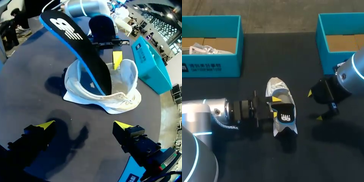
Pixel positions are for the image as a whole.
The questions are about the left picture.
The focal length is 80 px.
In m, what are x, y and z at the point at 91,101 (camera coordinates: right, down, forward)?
(0.002, 0.030, 0.219)

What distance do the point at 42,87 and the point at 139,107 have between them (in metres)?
0.404

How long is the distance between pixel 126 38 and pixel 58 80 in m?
0.738

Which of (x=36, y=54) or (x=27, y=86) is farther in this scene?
(x=36, y=54)

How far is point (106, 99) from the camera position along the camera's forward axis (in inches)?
7.02

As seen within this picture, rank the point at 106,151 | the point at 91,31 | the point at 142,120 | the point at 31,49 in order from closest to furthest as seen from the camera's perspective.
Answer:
the point at 91,31
the point at 106,151
the point at 31,49
the point at 142,120

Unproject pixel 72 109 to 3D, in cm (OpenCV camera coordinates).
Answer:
(-5.3, 5.2, 22.4)

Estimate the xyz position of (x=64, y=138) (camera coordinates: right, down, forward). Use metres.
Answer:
(-0.072, 0.133, 0.186)

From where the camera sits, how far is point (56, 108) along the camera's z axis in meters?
0.208

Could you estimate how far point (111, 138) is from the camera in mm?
232

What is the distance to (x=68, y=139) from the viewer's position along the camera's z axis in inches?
7.42

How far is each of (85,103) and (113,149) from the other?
7.77 inches

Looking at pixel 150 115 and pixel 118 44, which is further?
pixel 150 115

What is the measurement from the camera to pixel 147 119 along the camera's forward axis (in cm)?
32.5

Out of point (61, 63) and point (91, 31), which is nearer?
point (91, 31)

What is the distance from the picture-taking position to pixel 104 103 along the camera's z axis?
206 mm

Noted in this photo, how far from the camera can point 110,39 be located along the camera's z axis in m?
0.183

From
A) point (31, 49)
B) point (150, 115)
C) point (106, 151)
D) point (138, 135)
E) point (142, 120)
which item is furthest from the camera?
point (150, 115)

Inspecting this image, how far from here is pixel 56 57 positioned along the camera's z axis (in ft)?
0.864

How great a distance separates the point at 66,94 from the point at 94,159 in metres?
0.230

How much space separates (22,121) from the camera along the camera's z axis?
155 mm

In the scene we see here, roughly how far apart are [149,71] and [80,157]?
1.577 ft

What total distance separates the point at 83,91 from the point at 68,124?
113 millimetres
